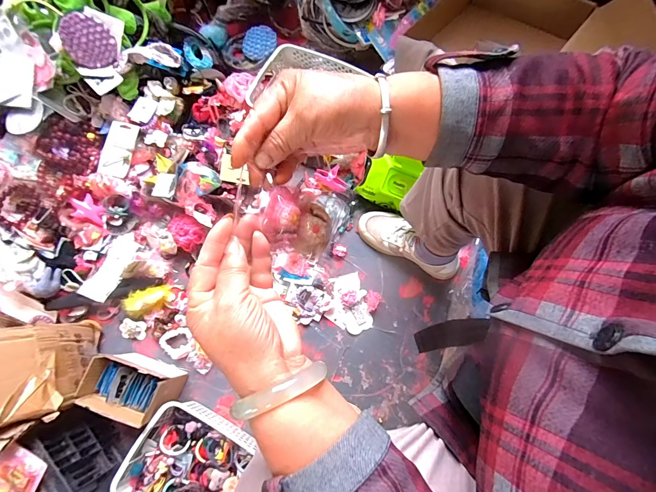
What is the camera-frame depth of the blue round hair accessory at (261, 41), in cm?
91.0
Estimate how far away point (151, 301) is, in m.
0.71
